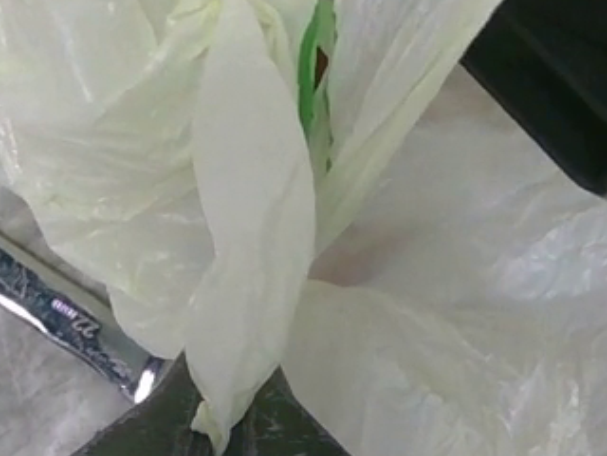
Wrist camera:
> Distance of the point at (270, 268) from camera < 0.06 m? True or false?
False
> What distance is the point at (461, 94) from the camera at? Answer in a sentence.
The point at (461, 94) has a depth from the camera of 0.280 m.
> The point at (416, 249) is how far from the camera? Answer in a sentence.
The point at (416, 249) is at a depth of 0.274 m.
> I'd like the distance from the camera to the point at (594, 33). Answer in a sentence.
The point at (594, 33) is at a depth of 0.174 m.
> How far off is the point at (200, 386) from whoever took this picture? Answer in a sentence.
The point at (200, 386) has a depth from the camera of 0.109 m.
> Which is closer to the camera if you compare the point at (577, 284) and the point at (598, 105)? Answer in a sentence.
Measured from the camera, the closer of the point at (577, 284) and the point at (598, 105) is the point at (598, 105).
